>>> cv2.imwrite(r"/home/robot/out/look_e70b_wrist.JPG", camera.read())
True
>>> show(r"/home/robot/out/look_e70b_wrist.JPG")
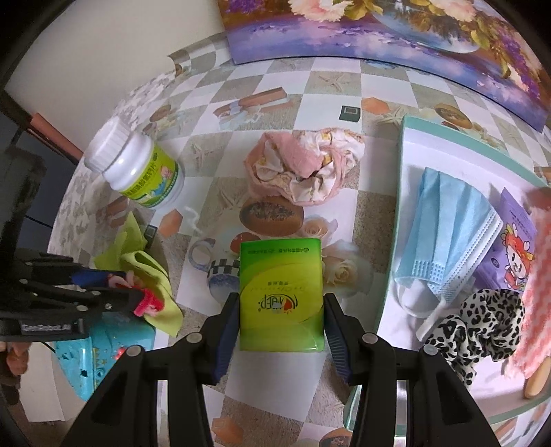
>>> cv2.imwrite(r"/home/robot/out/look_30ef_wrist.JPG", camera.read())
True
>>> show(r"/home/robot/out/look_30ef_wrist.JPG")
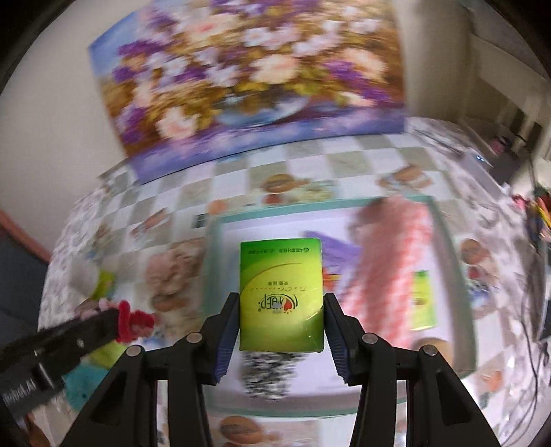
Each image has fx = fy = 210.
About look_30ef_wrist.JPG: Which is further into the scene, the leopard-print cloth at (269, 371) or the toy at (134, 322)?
the leopard-print cloth
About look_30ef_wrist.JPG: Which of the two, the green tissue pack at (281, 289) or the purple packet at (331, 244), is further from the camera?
the purple packet
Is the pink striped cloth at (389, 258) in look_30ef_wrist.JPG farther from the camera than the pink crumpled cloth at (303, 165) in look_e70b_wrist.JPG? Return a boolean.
true
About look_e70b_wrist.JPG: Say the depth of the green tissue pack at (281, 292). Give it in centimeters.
about 10.7 cm
